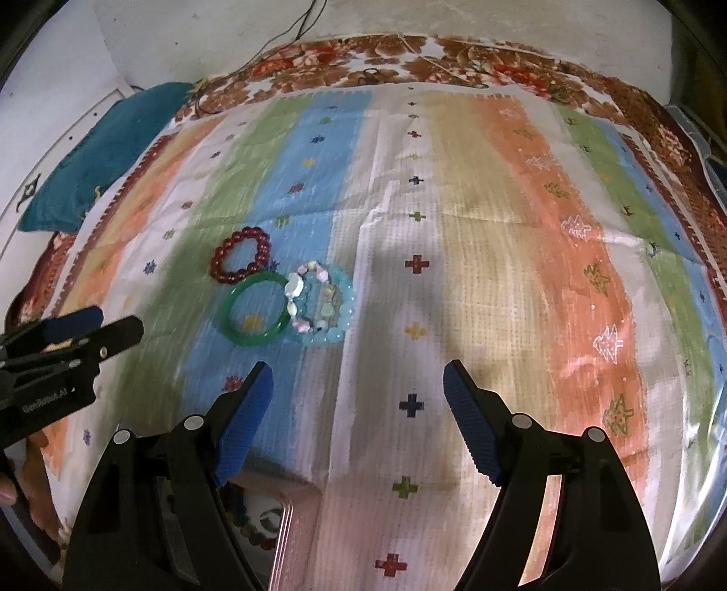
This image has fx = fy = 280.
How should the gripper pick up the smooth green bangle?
Grip one side of its rim gently and lift it straight up, clear of the beads beside it.

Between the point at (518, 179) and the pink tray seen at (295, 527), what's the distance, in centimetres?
Approximately 38.6 cm

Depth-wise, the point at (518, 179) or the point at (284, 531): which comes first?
The point at (284, 531)

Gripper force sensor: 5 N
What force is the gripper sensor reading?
5 N

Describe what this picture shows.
Robot gripper fingers reach over a striped, patterned cloth with several bracelets lying on it and a tray holding more beaded items at the bottom.

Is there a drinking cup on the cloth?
No, there isn't.

